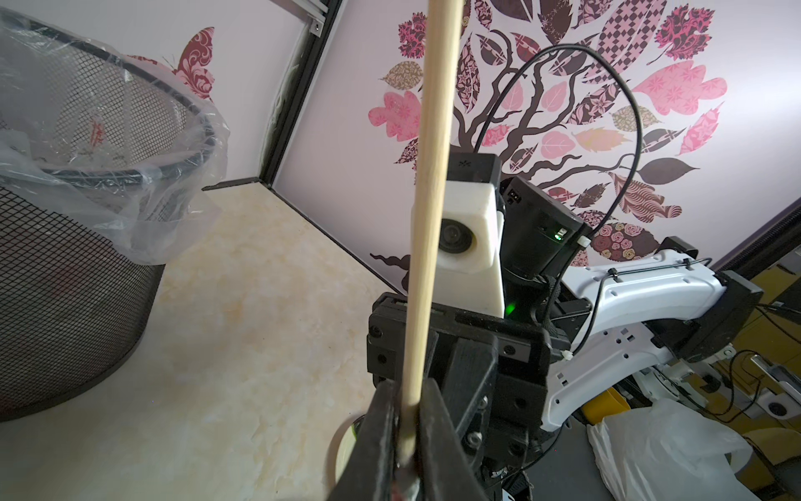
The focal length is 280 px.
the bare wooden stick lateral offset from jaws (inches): right by 0.3
